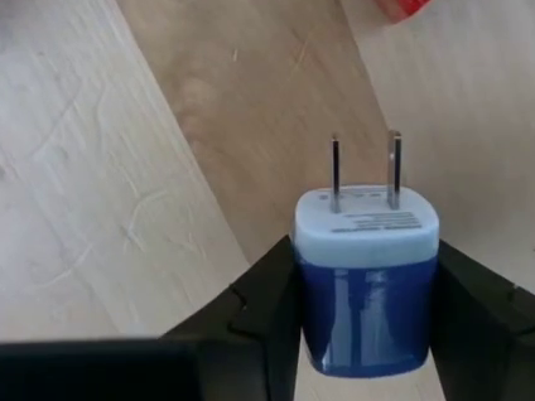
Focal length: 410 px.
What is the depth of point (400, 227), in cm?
7.9
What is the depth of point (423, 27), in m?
0.089
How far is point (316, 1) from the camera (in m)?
0.088
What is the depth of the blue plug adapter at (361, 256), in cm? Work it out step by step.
Actual size ≈ 2.7 cm
Opposite edges: (299, 263), (437, 248)
Size in the image = √((437 - 299)² + (263 - 248)²) = 139 px
Depth = focal length × actual size / size in the image = 410 × 2.7 / 139 = 8.0 cm
